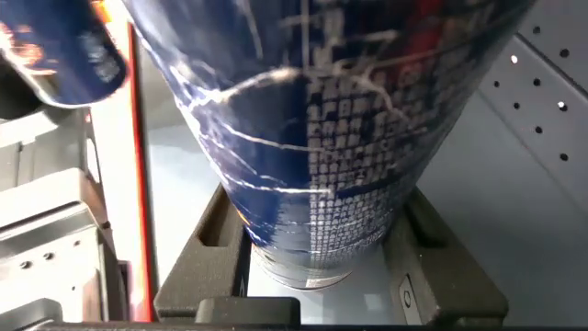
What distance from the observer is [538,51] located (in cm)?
21.4

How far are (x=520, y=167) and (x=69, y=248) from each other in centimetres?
45.8

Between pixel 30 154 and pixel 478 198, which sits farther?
pixel 30 154

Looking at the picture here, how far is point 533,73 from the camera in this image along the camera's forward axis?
0.730ft

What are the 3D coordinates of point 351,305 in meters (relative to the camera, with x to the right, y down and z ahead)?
(0.037, 0.090, 0.194)

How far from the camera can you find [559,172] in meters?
0.23

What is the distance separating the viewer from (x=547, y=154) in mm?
230

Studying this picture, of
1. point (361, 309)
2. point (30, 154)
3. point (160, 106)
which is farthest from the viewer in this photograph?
point (30, 154)

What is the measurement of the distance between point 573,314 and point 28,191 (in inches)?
20.17

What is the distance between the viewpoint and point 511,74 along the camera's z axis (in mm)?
240

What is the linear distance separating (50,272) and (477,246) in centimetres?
41.4

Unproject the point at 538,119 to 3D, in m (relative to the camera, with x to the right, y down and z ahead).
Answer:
(0.188, -0.035, 0.230)

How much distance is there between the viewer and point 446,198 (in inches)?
8.95

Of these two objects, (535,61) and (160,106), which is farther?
(160,106)

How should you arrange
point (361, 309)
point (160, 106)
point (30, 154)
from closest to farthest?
1. point (361, 309)
2. point (160, 106)
3. point (30, 154)

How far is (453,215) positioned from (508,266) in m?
0.04

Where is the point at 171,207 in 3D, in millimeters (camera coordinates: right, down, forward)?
(-94, 32, 232)

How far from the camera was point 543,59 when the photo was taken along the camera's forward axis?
21.2cm

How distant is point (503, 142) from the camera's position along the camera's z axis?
0.25 meters

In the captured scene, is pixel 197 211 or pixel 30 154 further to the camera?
pixel 30 154

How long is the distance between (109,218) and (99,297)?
10.4 cm

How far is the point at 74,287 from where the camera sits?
0.31m

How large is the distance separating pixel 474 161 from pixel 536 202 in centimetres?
5.0
